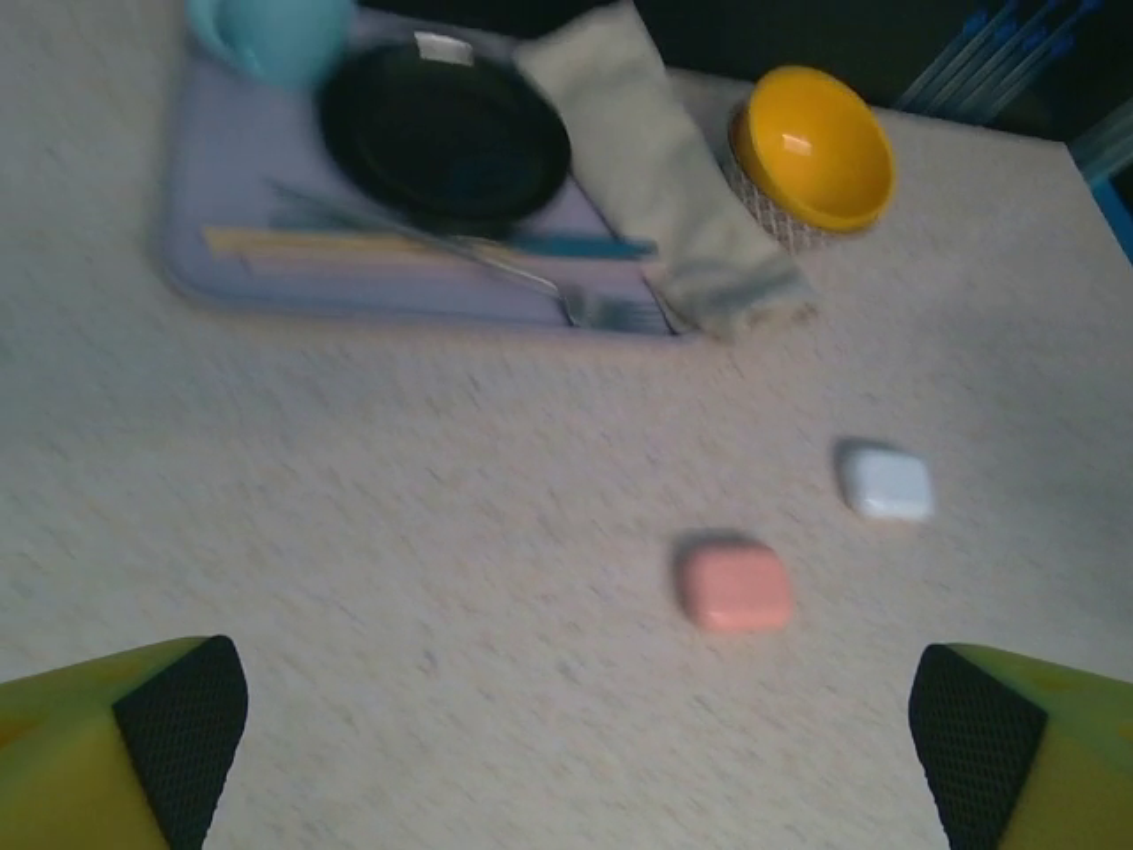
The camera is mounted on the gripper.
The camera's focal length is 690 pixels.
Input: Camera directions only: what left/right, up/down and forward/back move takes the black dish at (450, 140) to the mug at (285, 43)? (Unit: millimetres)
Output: 81 left, then 34 up, then 46 back
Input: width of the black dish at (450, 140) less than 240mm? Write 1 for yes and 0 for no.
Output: 1
